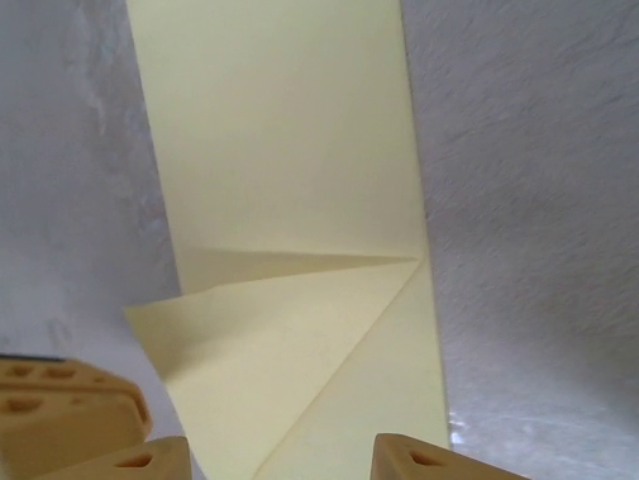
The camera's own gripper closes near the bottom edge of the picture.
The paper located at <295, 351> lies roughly 2.5 inches from the fingertips.
